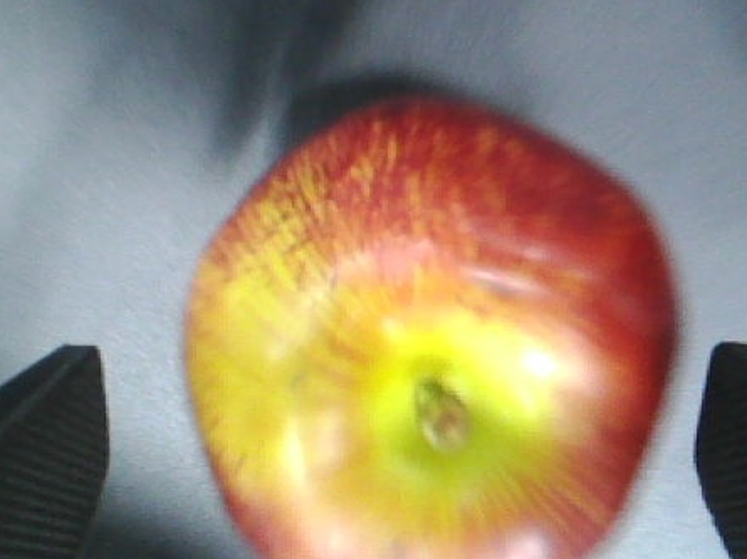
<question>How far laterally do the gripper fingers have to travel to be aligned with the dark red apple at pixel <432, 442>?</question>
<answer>right by 0.3 centimeters</answer>
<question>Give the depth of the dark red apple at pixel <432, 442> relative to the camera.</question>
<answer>approx. 10.8 centimeters</answer>
